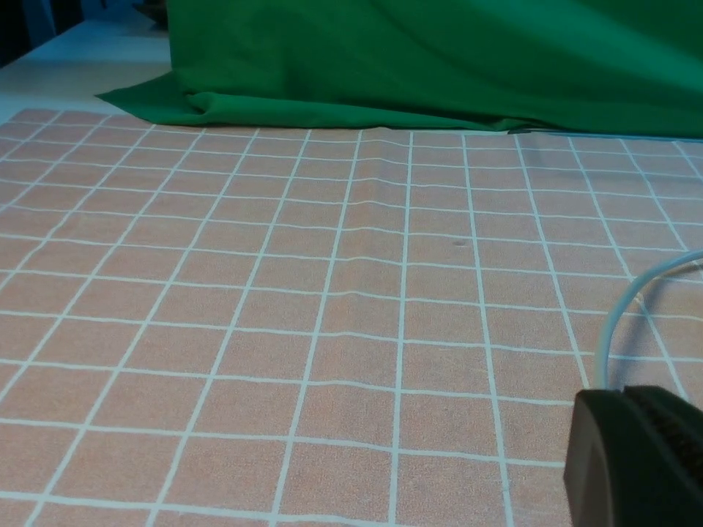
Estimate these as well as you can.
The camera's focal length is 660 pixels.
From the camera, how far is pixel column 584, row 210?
50.4 cm or so.

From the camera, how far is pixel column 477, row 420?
32.1 cm or so.

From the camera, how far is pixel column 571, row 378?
34.7 cm or so.

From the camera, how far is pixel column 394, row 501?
28.1 cm or so.

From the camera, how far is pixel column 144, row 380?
34.2 cm or so.

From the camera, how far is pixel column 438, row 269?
43.4 cm or so.

